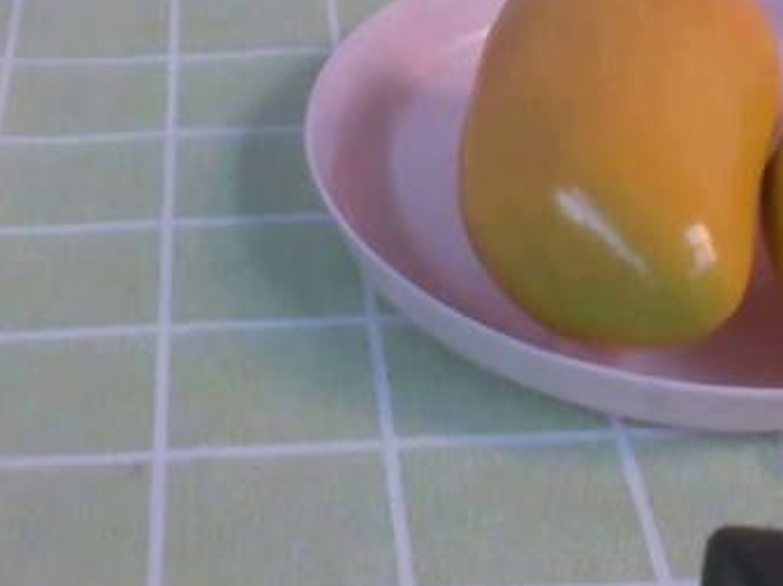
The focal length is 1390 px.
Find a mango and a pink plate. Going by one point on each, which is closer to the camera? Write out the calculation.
Mango: pixel (624, 98), depth ~ 28.0 cm
Pink plate: pixel (388, 98), depth ~ 37.6 cm
Compare the depths: 28.0 < 37.6
Closer to the camera: mango
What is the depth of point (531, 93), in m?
0.290
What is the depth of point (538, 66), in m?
0.294
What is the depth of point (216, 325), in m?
0.320
